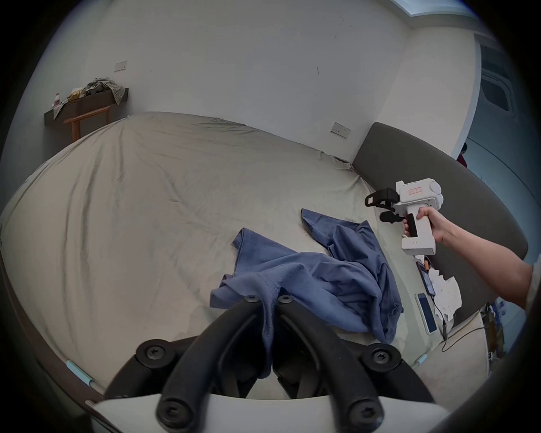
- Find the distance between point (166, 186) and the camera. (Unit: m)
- 0.349m.
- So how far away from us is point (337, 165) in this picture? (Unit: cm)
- 110.7cm.
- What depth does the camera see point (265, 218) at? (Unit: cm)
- 38.3cm.
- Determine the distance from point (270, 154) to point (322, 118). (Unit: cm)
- 75.8cm.
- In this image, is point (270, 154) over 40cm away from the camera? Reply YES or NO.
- YES.
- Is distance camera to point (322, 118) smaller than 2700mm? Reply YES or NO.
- YES.
